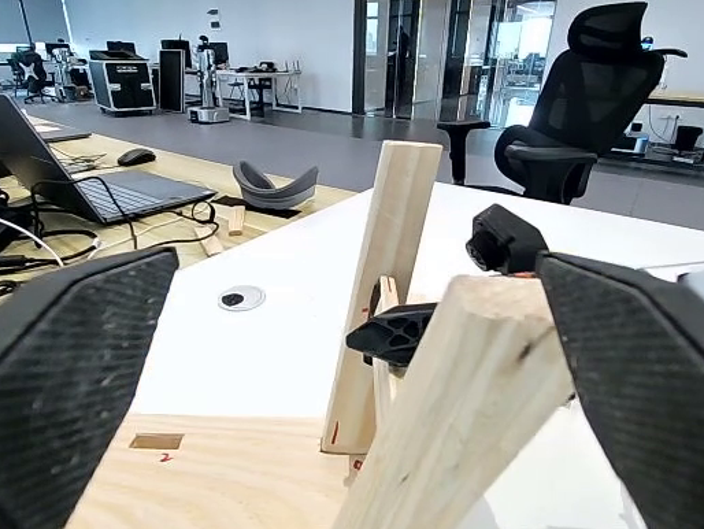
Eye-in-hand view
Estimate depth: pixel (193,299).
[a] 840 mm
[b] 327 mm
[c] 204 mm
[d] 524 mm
[d]
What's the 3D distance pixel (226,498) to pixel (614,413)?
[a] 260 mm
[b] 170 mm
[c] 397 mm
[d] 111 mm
[a]
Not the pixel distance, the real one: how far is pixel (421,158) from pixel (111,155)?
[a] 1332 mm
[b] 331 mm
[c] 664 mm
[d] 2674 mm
[a]
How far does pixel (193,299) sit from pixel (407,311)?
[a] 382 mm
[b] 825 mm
[a]
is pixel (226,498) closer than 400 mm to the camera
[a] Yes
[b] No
[a]
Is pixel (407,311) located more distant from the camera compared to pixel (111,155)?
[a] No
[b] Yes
[a]
